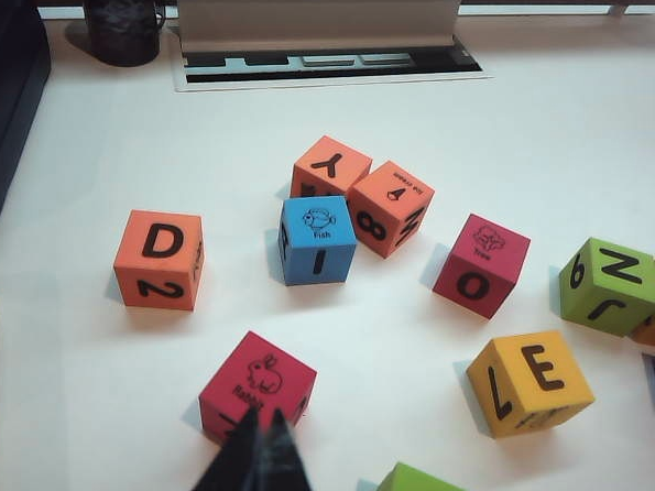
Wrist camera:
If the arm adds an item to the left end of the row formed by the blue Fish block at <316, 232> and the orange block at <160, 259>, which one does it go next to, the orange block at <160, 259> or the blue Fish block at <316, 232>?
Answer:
The orange block.
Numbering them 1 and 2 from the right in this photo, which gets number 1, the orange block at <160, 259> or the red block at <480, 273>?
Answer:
The red block.
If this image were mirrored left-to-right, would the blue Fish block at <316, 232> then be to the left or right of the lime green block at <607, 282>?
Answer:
Right.
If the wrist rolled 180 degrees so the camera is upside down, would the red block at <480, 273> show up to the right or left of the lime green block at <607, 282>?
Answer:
Right.
